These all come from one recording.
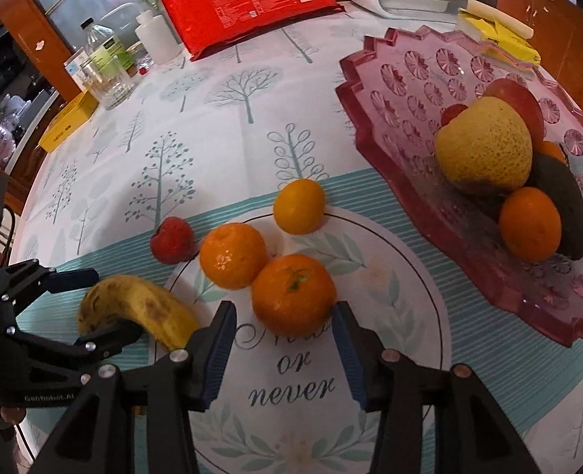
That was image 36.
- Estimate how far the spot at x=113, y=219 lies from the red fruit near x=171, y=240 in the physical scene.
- Approximately 4.7 inches.
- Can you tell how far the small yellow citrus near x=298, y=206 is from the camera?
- Approximately 5.8 inches.
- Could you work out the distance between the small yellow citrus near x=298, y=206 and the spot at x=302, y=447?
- Approximately 5.8 inches.
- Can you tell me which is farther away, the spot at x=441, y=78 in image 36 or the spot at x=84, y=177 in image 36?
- The spot at x=84, y=177 in image 36.
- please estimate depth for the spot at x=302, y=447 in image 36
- Approximately 4.4 inches.
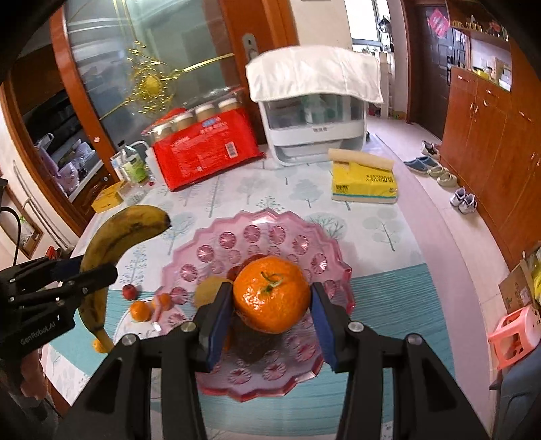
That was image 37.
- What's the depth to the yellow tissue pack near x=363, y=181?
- Approximately 14.1 inches.
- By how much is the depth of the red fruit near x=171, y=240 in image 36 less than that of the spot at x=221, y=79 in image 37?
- 14.4 inches.
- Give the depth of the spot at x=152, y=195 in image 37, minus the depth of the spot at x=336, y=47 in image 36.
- 12.9 inches.
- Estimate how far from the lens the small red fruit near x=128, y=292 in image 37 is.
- Approximately 13.0 inches.
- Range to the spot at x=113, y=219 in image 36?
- Approximately 8.4 inches.
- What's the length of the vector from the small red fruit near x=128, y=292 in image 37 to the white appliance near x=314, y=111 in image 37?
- Approximately 21.9 inches.
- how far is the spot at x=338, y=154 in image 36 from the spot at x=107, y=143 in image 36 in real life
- Approximately 13.3 inches.
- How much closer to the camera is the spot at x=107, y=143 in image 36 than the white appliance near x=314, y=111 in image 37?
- 4.8 inches.
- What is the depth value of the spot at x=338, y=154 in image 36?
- Approximately 7.4 inches.
